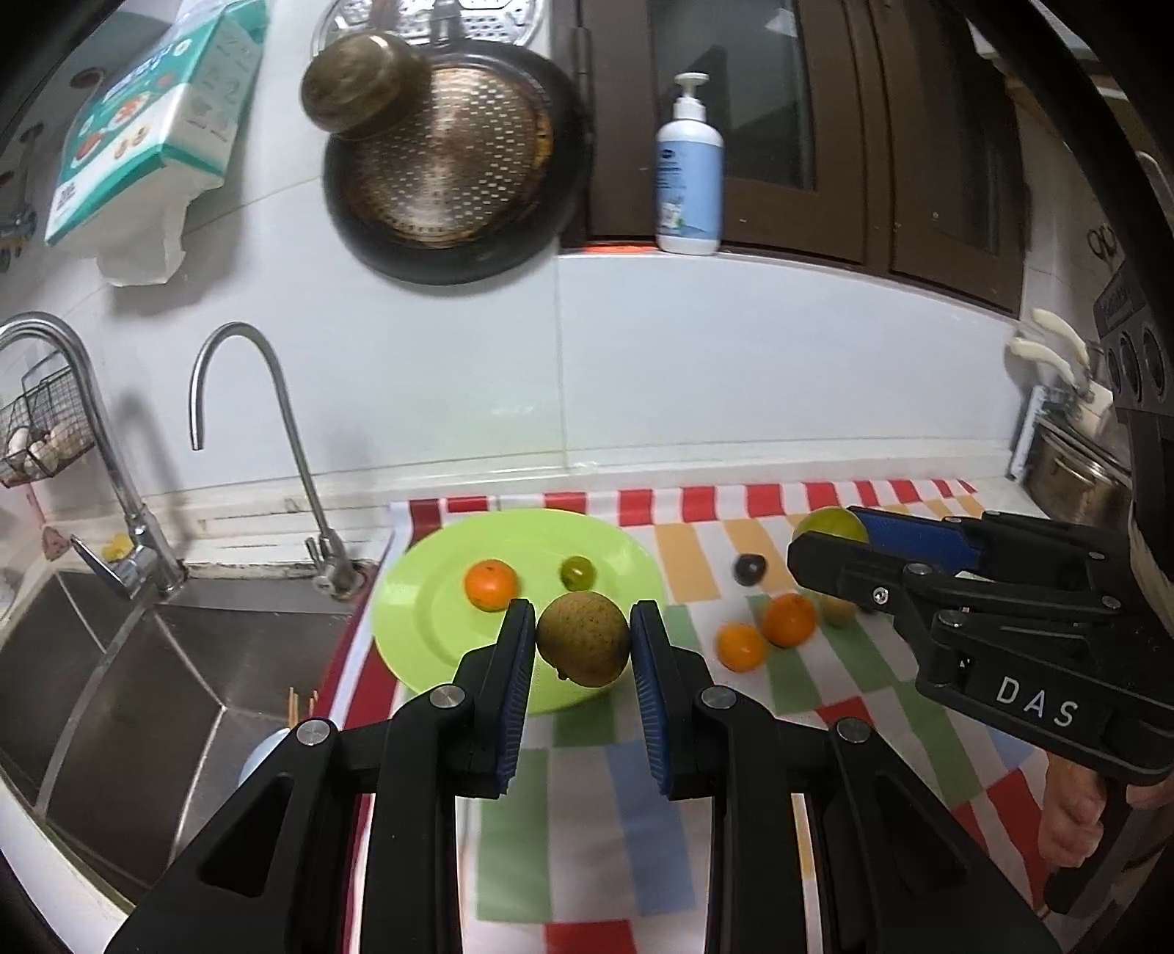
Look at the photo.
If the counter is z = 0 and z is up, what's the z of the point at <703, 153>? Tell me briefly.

It's 0.345 m up.

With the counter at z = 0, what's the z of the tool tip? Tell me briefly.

I'd estimate 0.149 m.

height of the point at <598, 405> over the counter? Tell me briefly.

Its height is 0.105 m.

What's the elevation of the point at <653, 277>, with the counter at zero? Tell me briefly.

It's 0.224 m up.

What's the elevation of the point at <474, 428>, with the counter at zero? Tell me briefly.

Its height is 0.091 m.

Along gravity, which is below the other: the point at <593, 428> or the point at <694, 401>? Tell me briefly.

It's the point at <593, 428>.

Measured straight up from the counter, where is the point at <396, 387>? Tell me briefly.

Its height is 0.141 m.

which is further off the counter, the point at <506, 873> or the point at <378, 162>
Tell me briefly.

It's the point at <378, 162>.

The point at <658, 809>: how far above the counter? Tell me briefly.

It's 0.000 m up.

